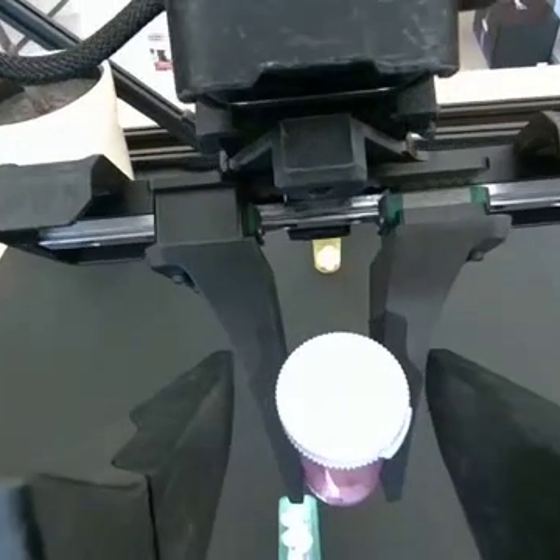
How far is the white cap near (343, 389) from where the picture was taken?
Looks like 0.103m.
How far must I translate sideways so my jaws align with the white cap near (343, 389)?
Approximately 0.002m to the right.
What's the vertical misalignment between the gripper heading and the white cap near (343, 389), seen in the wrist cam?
You need 0.001m down.
